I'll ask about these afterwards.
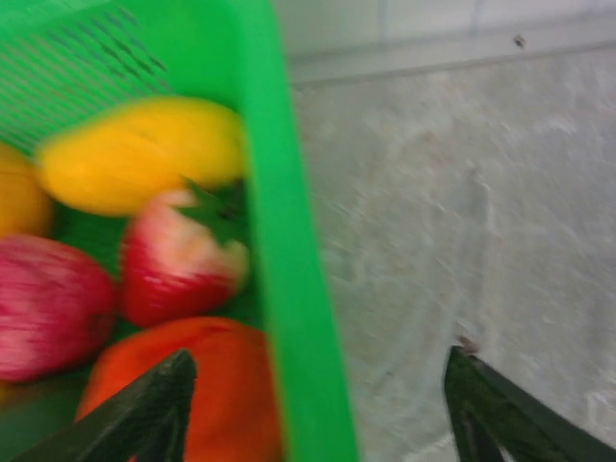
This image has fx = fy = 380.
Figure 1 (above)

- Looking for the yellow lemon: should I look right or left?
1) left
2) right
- 1)
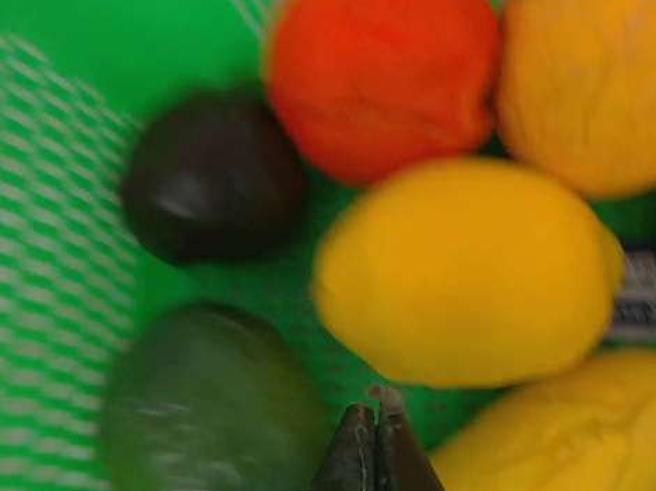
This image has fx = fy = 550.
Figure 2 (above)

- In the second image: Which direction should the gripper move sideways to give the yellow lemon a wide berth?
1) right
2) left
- 2)
